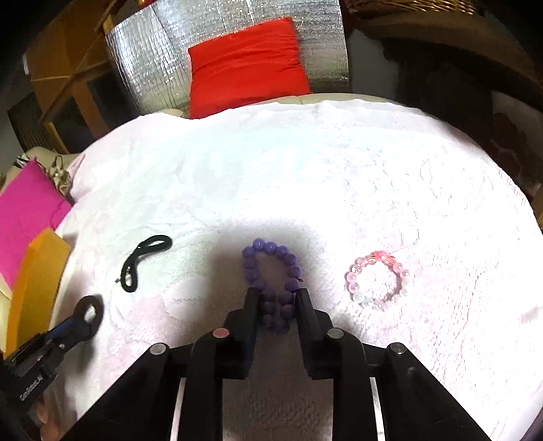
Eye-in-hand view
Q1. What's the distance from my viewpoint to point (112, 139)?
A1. Maybe 17.7 in.

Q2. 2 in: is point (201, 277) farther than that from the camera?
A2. yep

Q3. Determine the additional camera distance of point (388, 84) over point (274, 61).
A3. By about 4.9 in.

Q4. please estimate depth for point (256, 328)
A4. Looks like 3.4 in.

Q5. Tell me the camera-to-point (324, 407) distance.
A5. Maybe 3.3 in.

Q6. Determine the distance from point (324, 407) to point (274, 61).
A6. The distance is about 30.4 in.

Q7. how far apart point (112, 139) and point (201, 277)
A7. approx 25.3 in

